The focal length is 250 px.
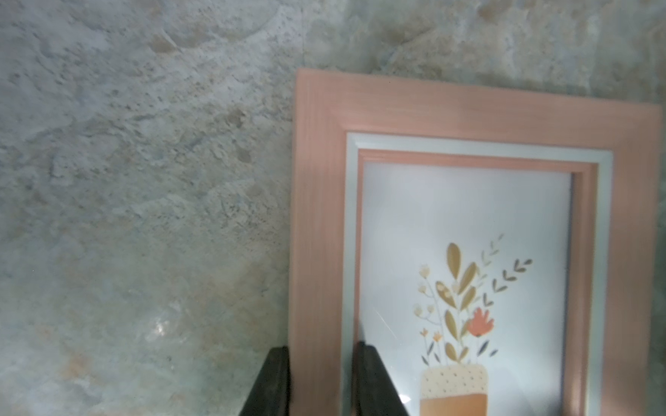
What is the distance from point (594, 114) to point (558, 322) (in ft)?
0.259

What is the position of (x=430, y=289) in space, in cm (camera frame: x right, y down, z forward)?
(3.8, 3.0, 10.1)

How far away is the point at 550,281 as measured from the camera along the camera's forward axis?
0.110m

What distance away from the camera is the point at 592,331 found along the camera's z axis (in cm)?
10.7

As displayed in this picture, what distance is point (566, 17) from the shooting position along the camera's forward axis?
11.3cm

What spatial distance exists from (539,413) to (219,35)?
0.191m

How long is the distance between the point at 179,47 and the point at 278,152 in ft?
0.159

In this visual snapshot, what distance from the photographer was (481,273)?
0.105 meters

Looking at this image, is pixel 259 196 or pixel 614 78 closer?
pixel 259 196

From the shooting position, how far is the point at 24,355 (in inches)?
3.24

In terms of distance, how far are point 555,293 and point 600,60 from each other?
0.096m

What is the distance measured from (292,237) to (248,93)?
5.3cm

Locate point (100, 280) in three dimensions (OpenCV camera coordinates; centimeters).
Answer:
(-8.3, 2.4, 8.6)

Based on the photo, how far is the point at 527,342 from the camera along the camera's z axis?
0.109 m

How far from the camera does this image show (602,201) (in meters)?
0.106

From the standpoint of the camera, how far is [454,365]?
0.104 metres

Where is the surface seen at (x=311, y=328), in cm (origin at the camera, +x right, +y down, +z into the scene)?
(-0.7, 3.6, 8.0)

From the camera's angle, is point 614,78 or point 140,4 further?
point 614,78

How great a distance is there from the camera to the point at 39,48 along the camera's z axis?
3.16 inches

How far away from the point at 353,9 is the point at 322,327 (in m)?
0.109

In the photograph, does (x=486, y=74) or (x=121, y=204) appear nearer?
(x=121, y=204)
